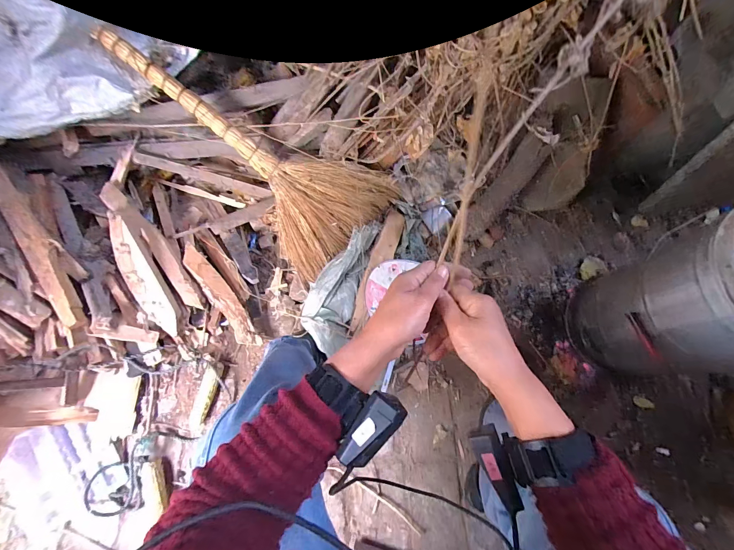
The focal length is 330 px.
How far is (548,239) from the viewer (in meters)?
0.911

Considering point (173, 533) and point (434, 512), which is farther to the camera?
point (434, 512)

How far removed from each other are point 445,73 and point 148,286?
2.716 ft

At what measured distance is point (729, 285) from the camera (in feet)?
1.304

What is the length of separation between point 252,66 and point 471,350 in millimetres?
1042

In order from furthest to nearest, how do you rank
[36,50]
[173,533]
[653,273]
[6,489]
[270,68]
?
[270,68] → [6,489] → [36,50] → [653,273] → [173,533]

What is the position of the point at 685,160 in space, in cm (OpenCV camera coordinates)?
(76.3, -27.5, 79.1)

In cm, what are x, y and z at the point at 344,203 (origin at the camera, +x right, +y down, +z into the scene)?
(-5.9, -18.5, 85.4)

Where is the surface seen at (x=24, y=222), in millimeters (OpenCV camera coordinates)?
(-804, -124, 773)

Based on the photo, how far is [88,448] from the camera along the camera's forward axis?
0.785 meters

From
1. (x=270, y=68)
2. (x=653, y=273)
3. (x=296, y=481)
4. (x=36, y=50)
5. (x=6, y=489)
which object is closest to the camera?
(x=296, y=481)

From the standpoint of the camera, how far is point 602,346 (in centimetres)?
66.0

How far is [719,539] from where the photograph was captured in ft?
2.202

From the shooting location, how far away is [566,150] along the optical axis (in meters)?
0.880

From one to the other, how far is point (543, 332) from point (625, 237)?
351 millimetres

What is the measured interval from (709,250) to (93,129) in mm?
1287

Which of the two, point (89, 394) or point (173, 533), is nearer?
point (173, 533)

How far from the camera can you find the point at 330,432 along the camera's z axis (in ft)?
0.985

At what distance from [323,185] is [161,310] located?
50.5cm

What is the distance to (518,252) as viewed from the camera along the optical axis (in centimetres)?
90.7

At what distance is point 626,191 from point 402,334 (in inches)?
36.21

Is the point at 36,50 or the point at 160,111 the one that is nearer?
the point at 36,50

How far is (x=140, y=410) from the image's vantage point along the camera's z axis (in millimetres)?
823
